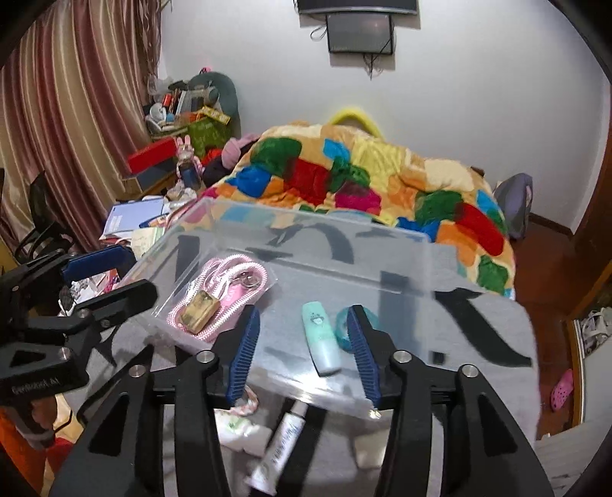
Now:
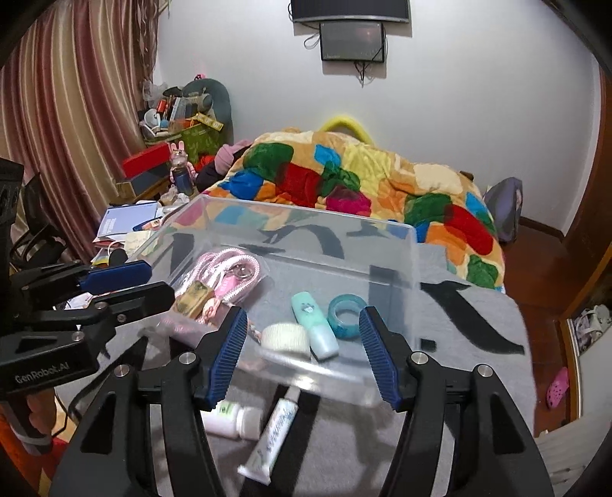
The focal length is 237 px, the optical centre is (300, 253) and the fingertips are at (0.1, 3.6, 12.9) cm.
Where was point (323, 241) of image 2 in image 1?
[333, 243]
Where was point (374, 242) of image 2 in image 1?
[385, 244]
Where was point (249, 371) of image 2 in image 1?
[256, 384]
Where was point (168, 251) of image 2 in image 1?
[173, 254]
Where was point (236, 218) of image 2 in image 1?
[243, 216]
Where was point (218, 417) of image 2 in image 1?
[227, 432]
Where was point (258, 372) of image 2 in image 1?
[265, 385]
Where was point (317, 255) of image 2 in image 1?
[326, 260]
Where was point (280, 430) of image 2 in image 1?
[286, 444]
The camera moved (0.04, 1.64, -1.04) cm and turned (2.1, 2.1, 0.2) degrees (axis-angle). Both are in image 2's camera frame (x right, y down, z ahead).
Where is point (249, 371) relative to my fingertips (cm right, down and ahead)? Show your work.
Match in image 1: (256, 384)
Lens distortion: too large to triangulate
Depth ≈ 17.9 cm
Right of the camera ≈ -4.3 cm
Down from the camera ≈ 9.9 cm
Offset = (right, down, depth) − fingertips = (-4.3, 9.9, 17.9) − (0.1, 3.6, 12.9) = (-4.4, 6.3, 5.0) cm
Between the fingers? no
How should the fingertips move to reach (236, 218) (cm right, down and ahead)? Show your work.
Match in image 1: (243, 216)
Lens distortion: small
Corrected for the turn = (243, 216) rotated by (-2.1, -2.1, -0.2) degrees = (234, 225)
Disparity in y = 225 − 218 = 7 px, too small to triangulate
Depth ≈ 27.7 cm
Right of the camera ≈ -7.6 cm
Down from the camera ≈ -4.3 cm
Offset = (right, down, depth) − fingertips = (-7.6, -4.3, 27.7) − (0.1, 3.6, 12.9) = (-7.7, -7.9, 14.8) cm
Between the fingers? no
